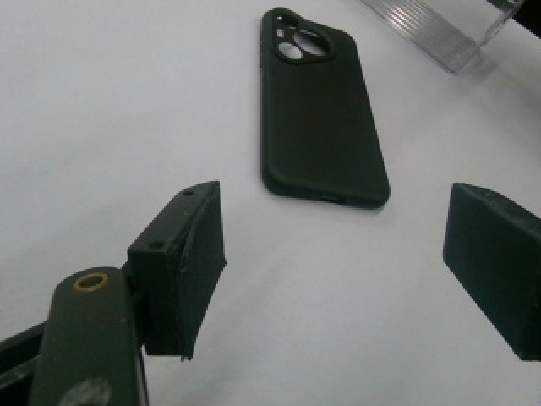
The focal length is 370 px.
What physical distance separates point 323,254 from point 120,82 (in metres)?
0.14

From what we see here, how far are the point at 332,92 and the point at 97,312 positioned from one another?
0.21m

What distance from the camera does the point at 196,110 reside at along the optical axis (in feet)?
0.70

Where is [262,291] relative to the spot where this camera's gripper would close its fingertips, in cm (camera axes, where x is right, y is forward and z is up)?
(-2.1, 5.6, -3.8)

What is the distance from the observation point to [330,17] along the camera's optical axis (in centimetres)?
31.5

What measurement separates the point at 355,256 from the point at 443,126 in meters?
0.16

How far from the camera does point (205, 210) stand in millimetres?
91

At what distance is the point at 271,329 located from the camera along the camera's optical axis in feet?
0.52

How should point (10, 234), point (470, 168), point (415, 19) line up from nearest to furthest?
1. point (10, 234)
2. point (470, 168)
3. point (415, 19)

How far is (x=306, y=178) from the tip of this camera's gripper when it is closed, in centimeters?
8.8

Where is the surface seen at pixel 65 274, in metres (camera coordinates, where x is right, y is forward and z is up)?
(-0.079, 0.148, -0.028)

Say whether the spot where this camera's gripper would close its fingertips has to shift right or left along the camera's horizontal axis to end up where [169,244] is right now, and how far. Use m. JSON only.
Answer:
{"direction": "left", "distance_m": 0.038}

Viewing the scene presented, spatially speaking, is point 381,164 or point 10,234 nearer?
point 10,234

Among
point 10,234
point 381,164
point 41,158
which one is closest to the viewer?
point 10,234

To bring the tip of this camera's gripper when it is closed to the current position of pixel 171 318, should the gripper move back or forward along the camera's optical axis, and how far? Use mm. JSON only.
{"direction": "back", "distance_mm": 35}

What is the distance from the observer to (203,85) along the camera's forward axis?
22.6 centimetres

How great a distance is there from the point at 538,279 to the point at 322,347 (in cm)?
10.8

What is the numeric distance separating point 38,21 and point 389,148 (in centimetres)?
22.4

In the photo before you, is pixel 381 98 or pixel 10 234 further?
pixel 381 98

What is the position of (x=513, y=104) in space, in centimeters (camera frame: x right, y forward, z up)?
(23.4, 33.6, 9.6)

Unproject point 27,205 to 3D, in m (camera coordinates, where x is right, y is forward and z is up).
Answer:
(-0.100, 0.159, -0.001)

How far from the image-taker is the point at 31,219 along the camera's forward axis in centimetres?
15.6

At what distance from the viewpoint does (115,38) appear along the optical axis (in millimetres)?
226

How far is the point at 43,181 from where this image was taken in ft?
0.54

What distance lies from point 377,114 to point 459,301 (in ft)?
0.46

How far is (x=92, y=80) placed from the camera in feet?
0.67

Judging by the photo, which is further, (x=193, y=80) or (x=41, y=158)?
(x=193, y=80)
